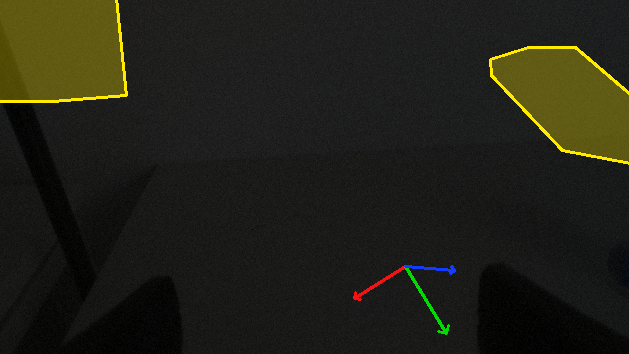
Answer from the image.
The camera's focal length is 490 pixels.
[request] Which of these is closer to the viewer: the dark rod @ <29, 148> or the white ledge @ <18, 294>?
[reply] The dark rod
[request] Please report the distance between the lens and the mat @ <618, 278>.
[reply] 0.407 m
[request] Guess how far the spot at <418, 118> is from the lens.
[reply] 0.626 m
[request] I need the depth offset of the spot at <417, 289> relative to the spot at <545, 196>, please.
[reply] -0.112 m
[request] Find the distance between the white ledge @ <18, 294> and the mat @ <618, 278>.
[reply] 0.555 m
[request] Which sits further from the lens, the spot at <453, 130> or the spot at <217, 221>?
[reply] The spot at <453, 130>
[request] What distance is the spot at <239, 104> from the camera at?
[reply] 0.615 m
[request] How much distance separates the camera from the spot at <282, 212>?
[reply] 0.540 m
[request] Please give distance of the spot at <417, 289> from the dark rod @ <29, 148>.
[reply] 0.329 m
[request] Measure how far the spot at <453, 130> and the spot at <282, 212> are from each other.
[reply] 0.255 m
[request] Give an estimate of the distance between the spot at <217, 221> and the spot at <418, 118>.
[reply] 0.285 m
